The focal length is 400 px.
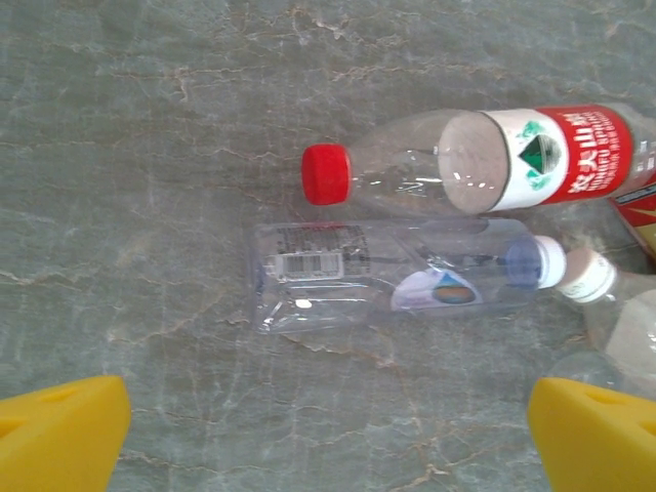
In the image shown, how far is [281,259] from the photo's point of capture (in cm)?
17.8

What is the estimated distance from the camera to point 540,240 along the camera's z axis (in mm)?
235

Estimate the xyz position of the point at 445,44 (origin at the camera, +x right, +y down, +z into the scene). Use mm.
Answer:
(90, -148, 293)

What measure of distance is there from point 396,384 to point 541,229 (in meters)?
0.155

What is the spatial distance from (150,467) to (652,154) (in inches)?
13.21

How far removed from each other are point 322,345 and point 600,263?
0.171 m

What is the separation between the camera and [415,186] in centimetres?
21.1

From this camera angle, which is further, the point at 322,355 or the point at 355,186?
the point at 322,355

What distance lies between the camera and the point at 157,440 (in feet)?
0.663

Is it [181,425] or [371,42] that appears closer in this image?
[181,425]

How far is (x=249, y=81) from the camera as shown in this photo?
24.9 centimetres

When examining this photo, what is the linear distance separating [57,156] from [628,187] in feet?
1.105

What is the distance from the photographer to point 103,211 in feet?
0.705

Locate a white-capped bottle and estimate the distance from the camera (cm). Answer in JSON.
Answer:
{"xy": [615, 306], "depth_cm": 23.8}

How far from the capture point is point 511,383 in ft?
0.846

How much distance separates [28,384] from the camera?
0.631ft

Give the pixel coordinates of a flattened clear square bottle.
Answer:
(390,277)

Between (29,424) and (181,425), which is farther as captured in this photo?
(181,425)

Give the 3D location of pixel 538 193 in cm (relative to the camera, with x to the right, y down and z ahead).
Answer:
(12.1, -3.0, 22.6)
